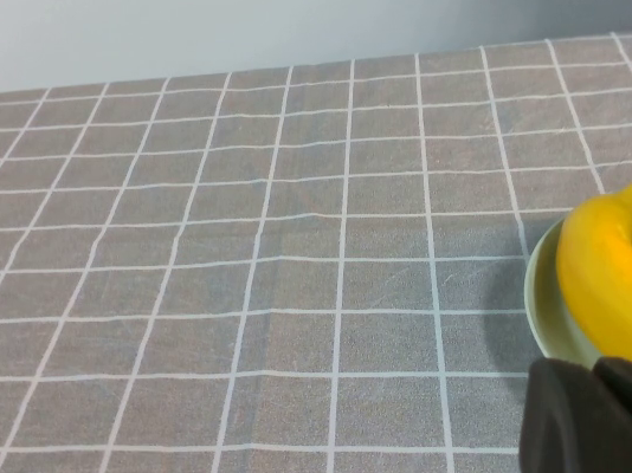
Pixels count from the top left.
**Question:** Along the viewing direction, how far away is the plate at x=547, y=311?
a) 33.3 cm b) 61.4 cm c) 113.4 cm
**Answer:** a)

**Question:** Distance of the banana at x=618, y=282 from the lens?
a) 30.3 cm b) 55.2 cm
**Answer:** a)

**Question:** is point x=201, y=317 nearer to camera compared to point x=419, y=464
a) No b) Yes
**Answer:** a)

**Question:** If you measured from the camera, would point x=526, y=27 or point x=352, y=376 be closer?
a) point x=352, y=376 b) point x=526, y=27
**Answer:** a)

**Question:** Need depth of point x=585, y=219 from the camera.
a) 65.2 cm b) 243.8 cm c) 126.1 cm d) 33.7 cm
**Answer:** d)

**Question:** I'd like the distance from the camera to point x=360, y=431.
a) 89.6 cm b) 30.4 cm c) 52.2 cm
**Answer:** b)

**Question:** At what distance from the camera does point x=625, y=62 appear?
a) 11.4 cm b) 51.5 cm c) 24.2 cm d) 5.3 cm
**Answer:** b)

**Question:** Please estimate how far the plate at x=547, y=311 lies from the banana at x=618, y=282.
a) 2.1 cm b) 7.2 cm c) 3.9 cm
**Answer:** c)

